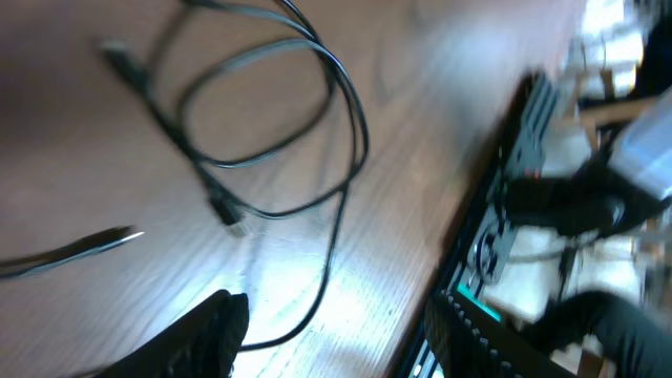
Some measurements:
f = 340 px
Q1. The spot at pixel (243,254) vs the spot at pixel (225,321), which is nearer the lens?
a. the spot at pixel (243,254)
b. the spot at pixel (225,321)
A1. b. the spot at pixel (225,321)

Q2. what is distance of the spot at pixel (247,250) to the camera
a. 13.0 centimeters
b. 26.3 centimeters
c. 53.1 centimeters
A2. b. 26.3 centimeters

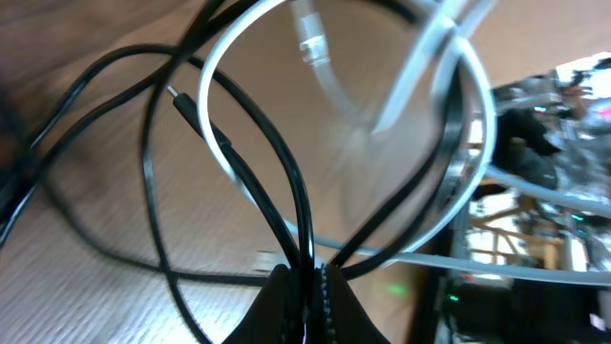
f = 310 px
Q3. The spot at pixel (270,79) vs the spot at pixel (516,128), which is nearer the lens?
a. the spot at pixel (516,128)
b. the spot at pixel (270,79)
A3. b. the spot at pixel (270,79)

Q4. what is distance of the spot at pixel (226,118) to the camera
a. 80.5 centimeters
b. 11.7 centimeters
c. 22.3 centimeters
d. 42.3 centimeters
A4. c. 22.3 centimeters

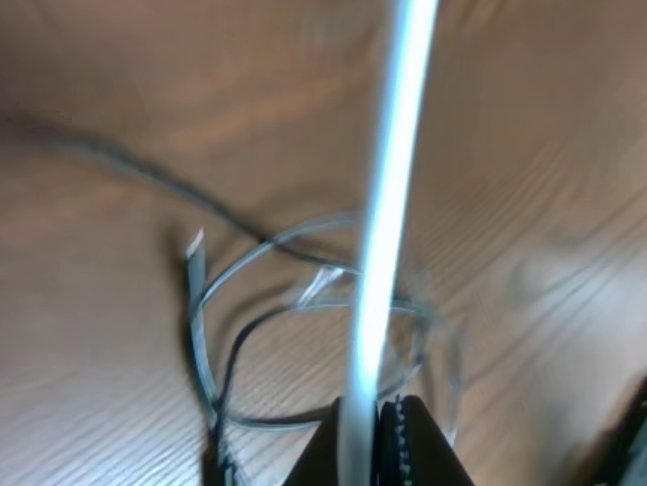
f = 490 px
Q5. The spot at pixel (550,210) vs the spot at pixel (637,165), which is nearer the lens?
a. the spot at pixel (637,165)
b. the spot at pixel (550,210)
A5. b. the spot at pixel (550,210)

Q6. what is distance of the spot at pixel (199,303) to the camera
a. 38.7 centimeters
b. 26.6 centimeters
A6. b. 26.6 centimeters

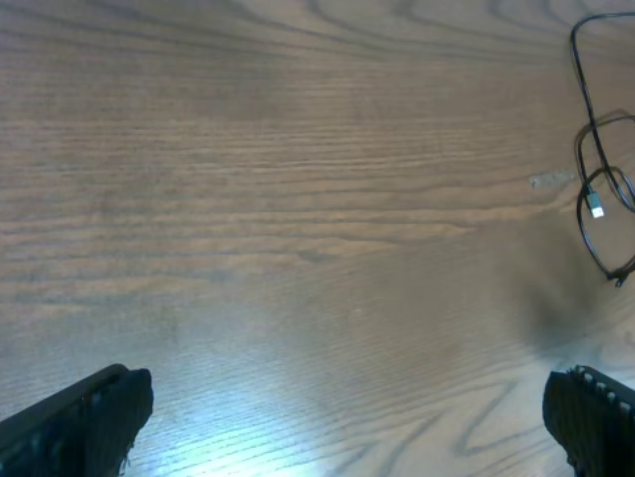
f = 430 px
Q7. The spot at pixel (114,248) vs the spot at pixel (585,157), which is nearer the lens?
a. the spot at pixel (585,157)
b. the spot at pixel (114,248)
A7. b. the spot at pixel (114,248)

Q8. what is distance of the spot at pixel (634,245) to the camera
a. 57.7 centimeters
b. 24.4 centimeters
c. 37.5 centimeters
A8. a. 57.7 centimeters

